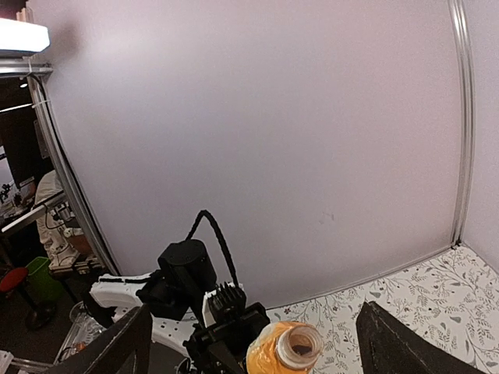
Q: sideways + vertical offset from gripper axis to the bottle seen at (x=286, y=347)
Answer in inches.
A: Right by 0.9 in, down by 3.1 in
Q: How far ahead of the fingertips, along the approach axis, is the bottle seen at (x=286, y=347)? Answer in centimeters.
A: About 3.2 cm
